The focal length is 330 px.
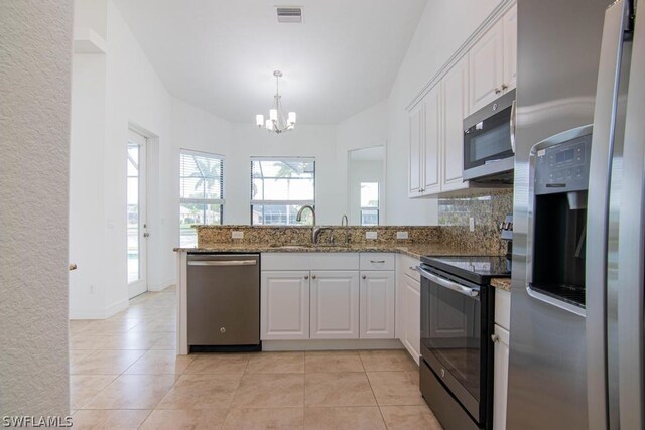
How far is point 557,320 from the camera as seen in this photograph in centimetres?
85

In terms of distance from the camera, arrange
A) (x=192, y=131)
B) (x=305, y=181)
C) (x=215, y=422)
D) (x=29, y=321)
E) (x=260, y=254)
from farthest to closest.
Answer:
1. (x=305, y=181)
2. (x=192, y=131)
3. (x=260, y=254)
4. (x=215, y=422)
5. (x=29, y=321)

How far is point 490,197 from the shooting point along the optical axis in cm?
239

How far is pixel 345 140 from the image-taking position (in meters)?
6.59

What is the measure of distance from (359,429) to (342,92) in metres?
4.92

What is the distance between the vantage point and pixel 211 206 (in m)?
6.27

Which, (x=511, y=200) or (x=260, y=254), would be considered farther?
(x=260, y=254)

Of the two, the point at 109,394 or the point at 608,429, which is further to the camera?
the point at 109,394

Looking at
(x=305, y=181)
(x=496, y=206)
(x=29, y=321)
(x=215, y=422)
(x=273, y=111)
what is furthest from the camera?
(x=305, y=181)

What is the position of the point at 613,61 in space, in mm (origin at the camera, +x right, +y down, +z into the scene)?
(542, -286, 612)

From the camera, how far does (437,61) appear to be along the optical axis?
3.06 m

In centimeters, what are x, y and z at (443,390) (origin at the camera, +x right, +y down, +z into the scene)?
(65, 94, 176)

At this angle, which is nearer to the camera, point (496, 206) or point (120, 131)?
point (496, 206)

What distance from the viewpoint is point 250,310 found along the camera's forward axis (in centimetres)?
274

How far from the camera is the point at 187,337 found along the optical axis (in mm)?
2744

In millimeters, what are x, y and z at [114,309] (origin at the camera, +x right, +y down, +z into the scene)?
(-2490, 1134, 3926)

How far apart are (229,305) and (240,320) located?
16 cm

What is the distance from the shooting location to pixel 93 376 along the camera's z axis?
2400 mm

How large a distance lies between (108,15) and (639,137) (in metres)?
4.93

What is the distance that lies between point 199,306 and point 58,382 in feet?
7.38

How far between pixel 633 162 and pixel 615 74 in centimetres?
18

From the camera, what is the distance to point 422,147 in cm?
289

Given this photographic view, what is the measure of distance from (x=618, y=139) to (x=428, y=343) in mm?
1650
